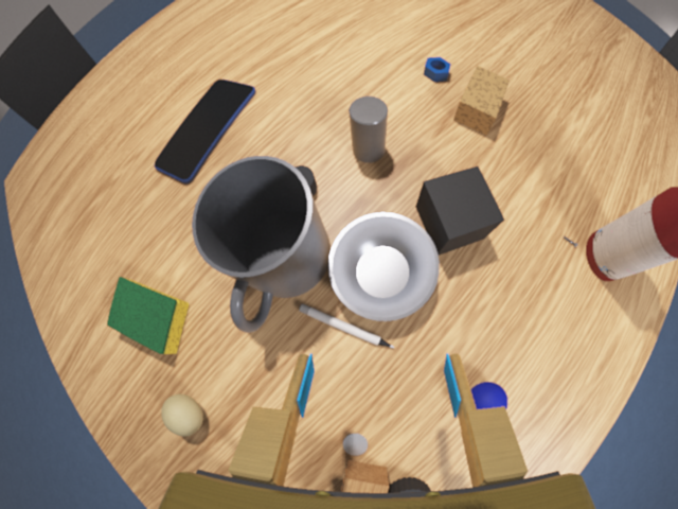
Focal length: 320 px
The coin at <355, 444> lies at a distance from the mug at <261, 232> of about 0.227m.
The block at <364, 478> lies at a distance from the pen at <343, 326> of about 0.139m.
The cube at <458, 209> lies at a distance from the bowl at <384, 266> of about 0.089m.
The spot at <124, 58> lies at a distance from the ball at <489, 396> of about 0.785m.
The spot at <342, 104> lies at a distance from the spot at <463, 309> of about 0.271m.
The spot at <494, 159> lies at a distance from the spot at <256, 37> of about 0.397m.
